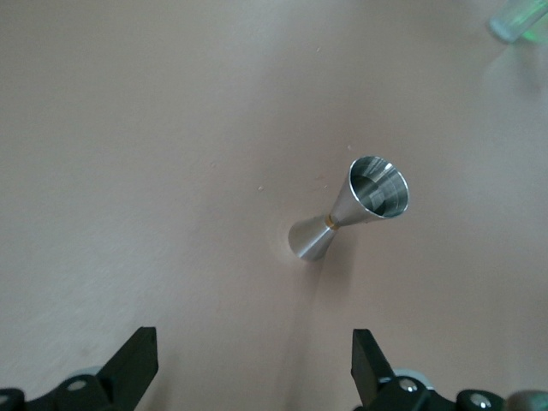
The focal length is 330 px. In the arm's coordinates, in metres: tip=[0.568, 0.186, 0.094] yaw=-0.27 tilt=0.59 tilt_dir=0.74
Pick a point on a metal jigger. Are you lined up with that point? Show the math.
Metal jigger: pixel (373, 194)
Going straight down, the gripper lands at: (220, 340)
Gap right in the picture ≈ 0.095 m
Gap up in the picture ≈ 0.097 m
Picture right, in the arm's axes = (cos(yaw), sin(yaw)) = (cos(-0.27), sin(-0.27)) = (0.964, -0.267)
Picture up, in the arm's axes = (-sin(yaw), cos(yaw)) = (0.267, 0.964)
Move = gap right * picture right + gap up * picture up = 0.095 * (0.964, -0.267) + 0.097 * (0.267, 0.964) = (0.117, 0.068) m
Goal = tip + move = (0.568, 0.186) + (0.117, 0.068) = (0.685, 0.254) m
Distance to move = sqrt(0.117^2 + 0.068^2) = 0.135 m
Lined up (within 0.02 m)? 0.135 >= 0.02, so no
